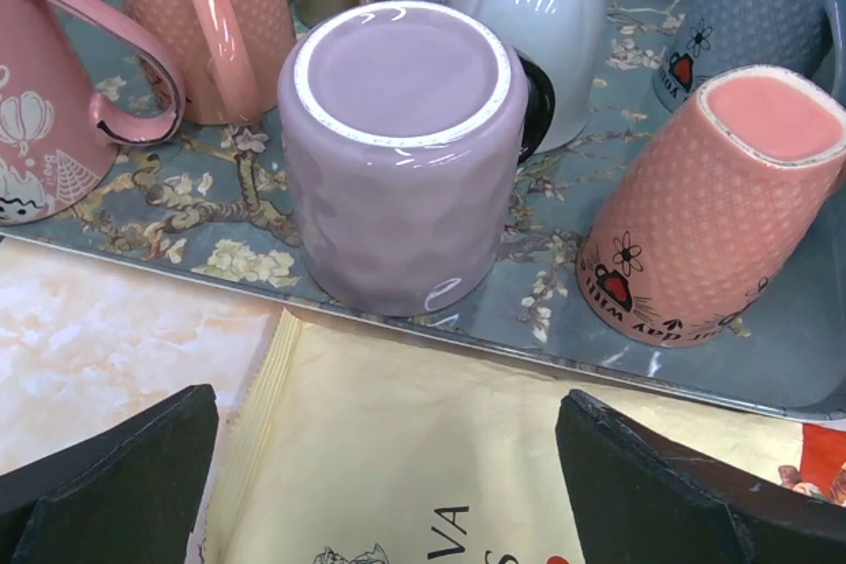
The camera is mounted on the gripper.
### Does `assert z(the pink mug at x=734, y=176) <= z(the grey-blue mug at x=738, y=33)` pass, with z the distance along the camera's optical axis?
yes

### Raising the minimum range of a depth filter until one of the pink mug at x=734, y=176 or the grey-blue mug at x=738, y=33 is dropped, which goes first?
the pink mug

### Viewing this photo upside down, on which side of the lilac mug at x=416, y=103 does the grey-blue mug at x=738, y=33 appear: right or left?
left

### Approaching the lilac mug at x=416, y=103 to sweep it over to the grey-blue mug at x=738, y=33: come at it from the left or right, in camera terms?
left

